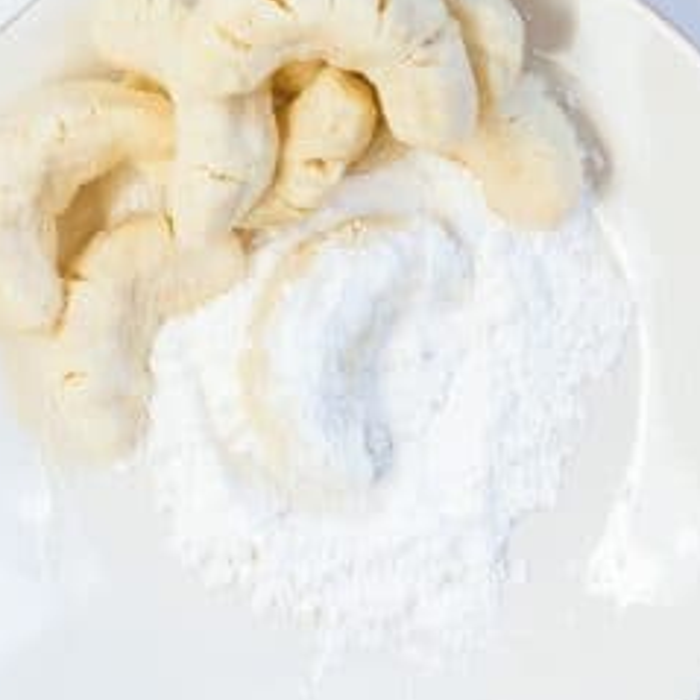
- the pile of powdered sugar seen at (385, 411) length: 9.8 cm
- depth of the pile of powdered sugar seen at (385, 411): 67.4 cm
